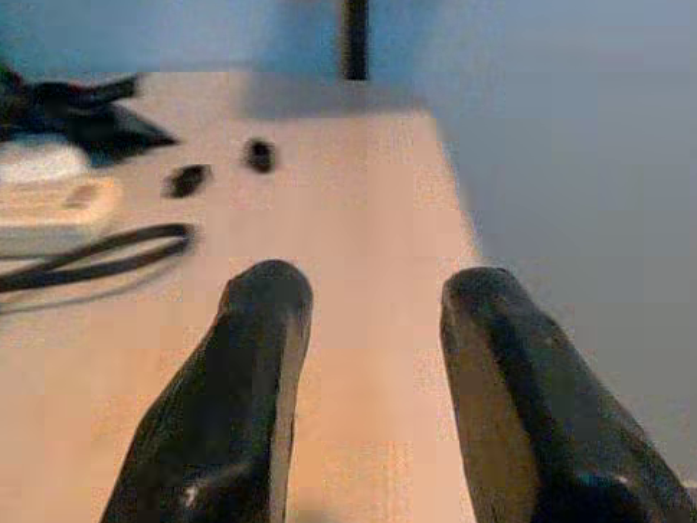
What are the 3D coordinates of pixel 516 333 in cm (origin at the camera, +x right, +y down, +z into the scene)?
(2.2, 0.9, 7.7)

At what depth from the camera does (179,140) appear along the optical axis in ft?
1.37

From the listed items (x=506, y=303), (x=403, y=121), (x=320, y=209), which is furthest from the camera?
(x=403, y=121)

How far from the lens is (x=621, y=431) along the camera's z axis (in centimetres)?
6.4

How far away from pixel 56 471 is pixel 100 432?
18 mm

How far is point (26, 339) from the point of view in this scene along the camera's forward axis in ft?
0.80

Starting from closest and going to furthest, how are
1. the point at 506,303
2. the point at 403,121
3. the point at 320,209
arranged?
the point at 506,303, the point at 320,209, the point at 403,121

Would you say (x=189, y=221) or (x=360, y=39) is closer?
(x=189, y=221)

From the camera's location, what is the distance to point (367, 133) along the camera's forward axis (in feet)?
1.45

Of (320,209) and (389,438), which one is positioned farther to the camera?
(320,209)

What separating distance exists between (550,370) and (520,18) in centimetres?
52.6

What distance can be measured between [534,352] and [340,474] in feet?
0.43

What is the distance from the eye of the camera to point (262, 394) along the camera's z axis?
0.07 m

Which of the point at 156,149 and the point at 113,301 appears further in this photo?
the point at 156,149

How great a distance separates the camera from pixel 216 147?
1.346 ft

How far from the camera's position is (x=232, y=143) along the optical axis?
418 millimetres

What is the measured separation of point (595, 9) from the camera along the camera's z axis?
1.706ft

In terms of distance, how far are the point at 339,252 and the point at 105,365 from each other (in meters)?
0.12

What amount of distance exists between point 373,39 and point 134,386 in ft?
1.36

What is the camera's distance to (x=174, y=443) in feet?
0.20

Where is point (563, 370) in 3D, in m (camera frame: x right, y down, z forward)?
(0.025, 0.013, 0.070)

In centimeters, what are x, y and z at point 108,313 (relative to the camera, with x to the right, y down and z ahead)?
(-10.7, 2.3, 25.8)
